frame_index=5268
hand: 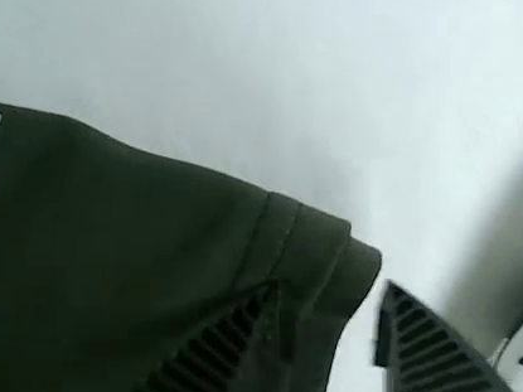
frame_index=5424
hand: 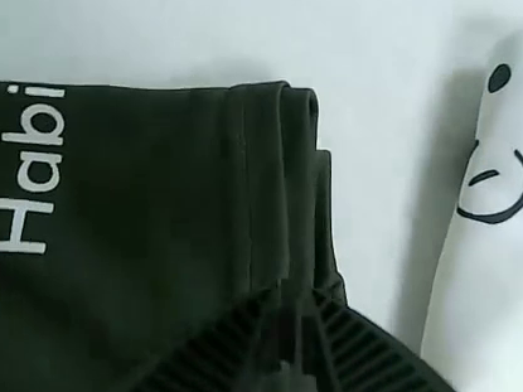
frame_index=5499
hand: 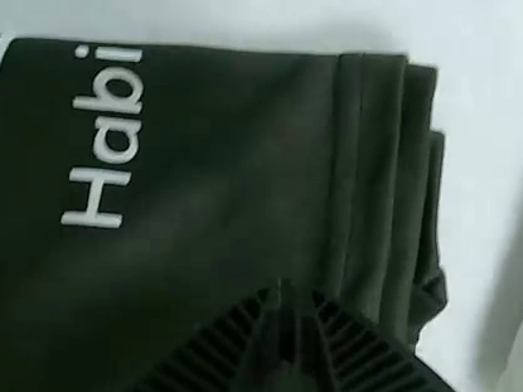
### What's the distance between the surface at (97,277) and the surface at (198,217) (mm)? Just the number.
34

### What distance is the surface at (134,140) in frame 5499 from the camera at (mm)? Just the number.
171

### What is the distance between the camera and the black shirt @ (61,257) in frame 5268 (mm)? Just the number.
128

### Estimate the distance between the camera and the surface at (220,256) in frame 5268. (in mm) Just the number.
127

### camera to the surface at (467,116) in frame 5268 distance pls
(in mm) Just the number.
134

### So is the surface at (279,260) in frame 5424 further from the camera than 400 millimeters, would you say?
nope

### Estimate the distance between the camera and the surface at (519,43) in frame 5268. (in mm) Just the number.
132

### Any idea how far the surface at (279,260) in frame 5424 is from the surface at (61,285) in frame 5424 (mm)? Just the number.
66

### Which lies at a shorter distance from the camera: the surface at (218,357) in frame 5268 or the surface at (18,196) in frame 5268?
surface at (218,357) in frame 5268

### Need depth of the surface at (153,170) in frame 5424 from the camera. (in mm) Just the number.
182

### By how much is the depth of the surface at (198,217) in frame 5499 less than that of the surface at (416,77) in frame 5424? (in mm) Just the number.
33

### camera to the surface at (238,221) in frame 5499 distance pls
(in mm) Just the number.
168

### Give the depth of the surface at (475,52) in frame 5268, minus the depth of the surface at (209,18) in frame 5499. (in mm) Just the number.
-44

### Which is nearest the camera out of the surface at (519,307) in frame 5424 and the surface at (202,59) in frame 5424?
surface at (519,307) in frame 5424

